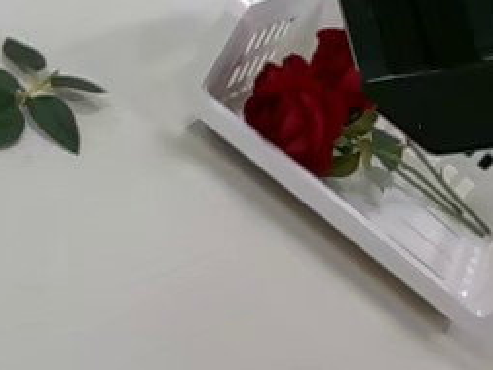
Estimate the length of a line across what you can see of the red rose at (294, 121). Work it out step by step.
Actual size ≈ 7.0 cm
Endpoints: (273, 143), (328, 88)
Apparent size = sqrt((328 - 273)^2 + (143 - 88)^2) = 78 px
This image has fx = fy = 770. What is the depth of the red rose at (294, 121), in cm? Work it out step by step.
Depth = focal length * actual size / apparent size = 770 * 7.0 / 78 = 69.1 cm
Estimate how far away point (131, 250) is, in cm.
53.5
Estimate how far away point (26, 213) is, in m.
0.501
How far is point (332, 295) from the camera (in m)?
0.641
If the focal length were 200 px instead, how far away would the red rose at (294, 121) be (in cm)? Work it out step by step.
Depth = focal length * actual size / apparent size = 200 * 7.0 / 78 = 17.9 cm
